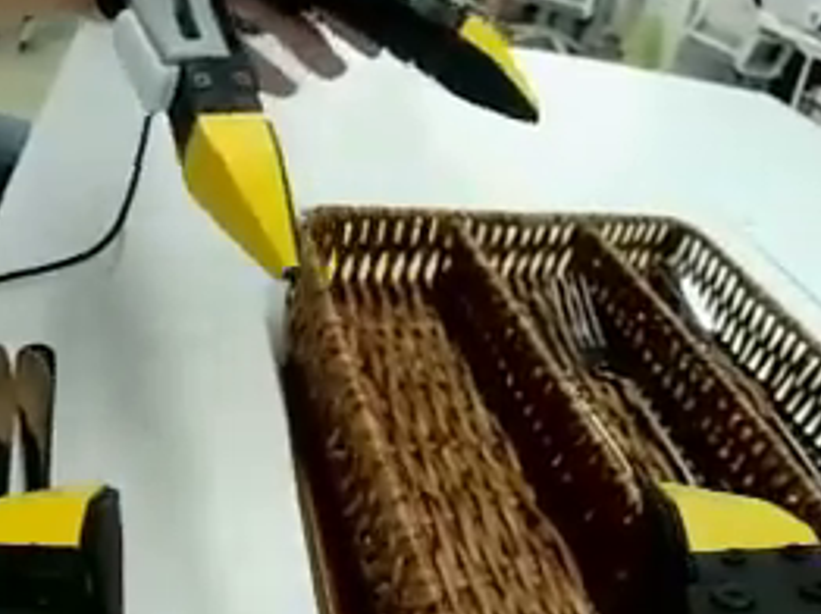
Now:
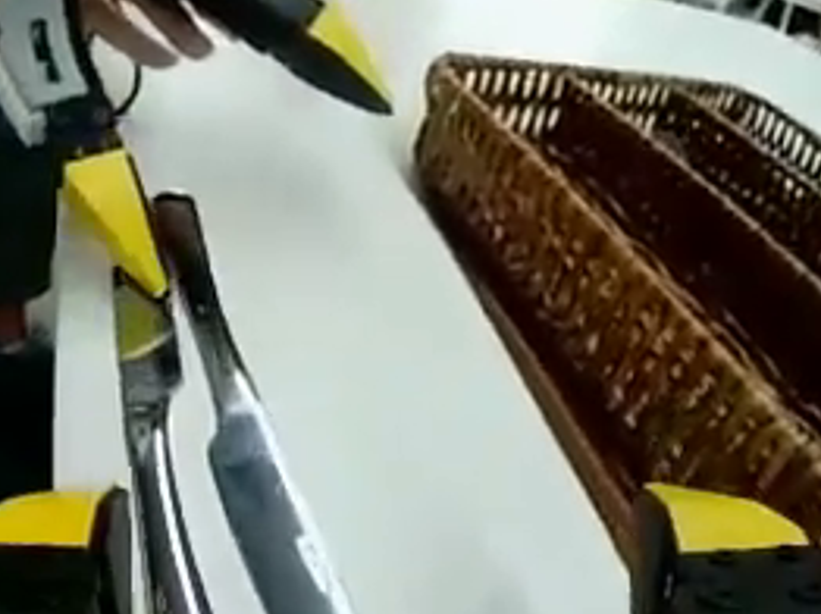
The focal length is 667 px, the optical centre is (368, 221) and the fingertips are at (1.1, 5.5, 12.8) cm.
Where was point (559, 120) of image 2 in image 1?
[450, 269]
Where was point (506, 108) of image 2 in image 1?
[391, 256]
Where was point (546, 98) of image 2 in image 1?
[437, 245]
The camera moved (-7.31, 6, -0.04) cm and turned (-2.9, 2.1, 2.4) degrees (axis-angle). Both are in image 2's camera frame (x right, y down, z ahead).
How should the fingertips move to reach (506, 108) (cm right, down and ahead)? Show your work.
Match in image 1: (391, 256)
Lens distortion: small
Without the rotation = (391, 256) rotated by (2.9, -2.1, -2.4) degrees = (367, 222)
Disparity in x = 367 − 506 = -139 px
Pixels from centre = 367 − 368 = -1 px
Depth = (focal length × move right − pixels from centre × move ahead) / disparity = (667 × (-7.31) − (-1) × (-0.04)) / (-139) = (-4875.77 − 0.04) / (-139) = -4875.81 / (-139) = 35.1 cm
Right of the camera ≈ 7.4 cm
Down from the camera ≈ -6.1 cm
From the fingertips = (right, down, depth) − fingertips = (7.4, -6.1, 35.1) − (1.1, 5.5, 12.8) = (6.3, -11.6, 22.3) cm
Is that point where the fingertips would close? no
